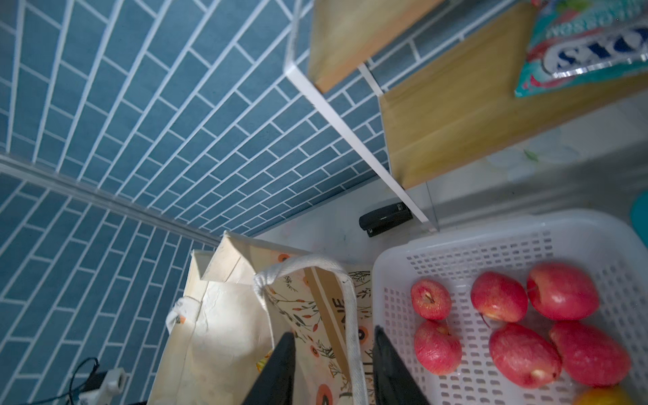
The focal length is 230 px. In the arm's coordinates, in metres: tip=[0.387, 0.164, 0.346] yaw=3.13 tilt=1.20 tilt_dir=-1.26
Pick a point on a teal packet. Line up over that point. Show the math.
Teal packet: pixel (588, 44)
Going straight down, the gripper lands at: (480, 369)
Offset right in the picture ≈ 0.203 m
Offset up in the picture ≈ 0.228 m
Picture right, in the arm's axes = (cos(yaw), sin(yaw)) = (cos(3.13), sin(3.13)) = (-1.000, 0.012)
Picture up, in the arm's axes = (-sin(yaw), cos(yaw)) = (-0.012, -1.000)
Move = offset right * picture right + offset up * picture up = 0.203 * (-1.000, 0.012) + 0.228 * (-0.012, -1.000) = (-0.206, -0.226) m
Goal = tip + move = (0.387, 0.164) + (-0.206, -0.226) = (0.181, -0.062) m
Distance to move = sqrt((-0.206)^2 + (-0.226)^2) = 0.306 m
Lined up before the move (within 0.02 m)? 0.306 >= 0.02, so no
